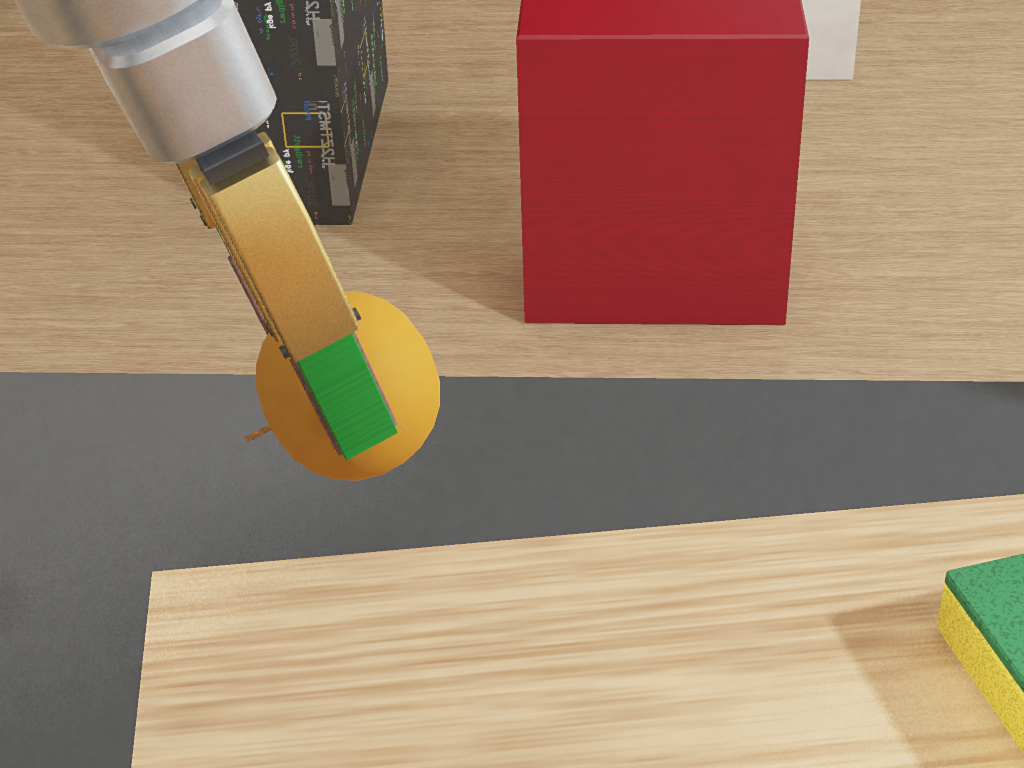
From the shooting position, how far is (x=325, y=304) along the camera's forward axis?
532 millimetres

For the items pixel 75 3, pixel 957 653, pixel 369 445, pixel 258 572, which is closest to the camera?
pixel 75 3

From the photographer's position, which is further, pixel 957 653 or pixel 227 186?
pixel 957 653

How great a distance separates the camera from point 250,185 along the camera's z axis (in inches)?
19.91

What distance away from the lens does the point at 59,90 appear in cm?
303.6

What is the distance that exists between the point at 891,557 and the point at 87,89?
100.25 inches

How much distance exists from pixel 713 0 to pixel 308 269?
1768 mm

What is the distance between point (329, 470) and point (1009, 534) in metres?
0.331

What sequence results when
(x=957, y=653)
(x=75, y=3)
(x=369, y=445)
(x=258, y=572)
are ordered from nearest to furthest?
(x=75, y=3) < (x=369, y=445) < (x=957, y=653) < (x=258, y=572)

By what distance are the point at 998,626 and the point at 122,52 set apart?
0.405m

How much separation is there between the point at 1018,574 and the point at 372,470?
0.905 ft

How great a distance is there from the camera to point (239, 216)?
507mm

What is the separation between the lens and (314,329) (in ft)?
1.754

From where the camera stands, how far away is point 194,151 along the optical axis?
50.6cm

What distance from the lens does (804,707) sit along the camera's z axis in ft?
2.232

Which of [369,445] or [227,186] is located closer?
[227,186]

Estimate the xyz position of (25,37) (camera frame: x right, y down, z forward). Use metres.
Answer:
(-0.939, -0.668, 3.224)

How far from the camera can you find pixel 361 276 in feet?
8.216

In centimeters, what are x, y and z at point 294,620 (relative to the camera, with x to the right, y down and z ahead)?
(-9.5, 10.3, 72.9)

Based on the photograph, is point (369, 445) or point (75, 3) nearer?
point (75, 3)

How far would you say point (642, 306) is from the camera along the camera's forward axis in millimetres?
2359

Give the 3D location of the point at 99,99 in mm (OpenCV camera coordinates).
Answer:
(-741, -511, 3002)
